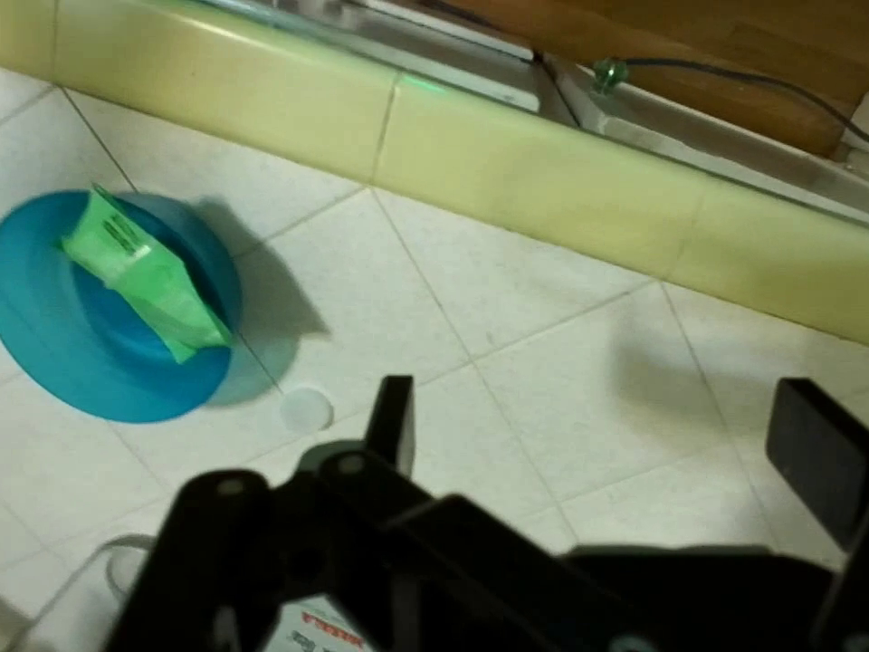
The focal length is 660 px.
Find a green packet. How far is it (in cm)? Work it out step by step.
Location: (108, 245)
Edges: (81, 216), (216, 346)
Size in pixels = sqrt((216 - 81)^2 + (346 - 216)^2) = 187 px
Physical size ≈ 7.9 cm
Distance = focal length * physical size / size in pixels = 660 * 7.9 / 187 = 27.9 cm
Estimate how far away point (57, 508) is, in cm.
43.0
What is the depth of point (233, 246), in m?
0.343
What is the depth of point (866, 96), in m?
1.110
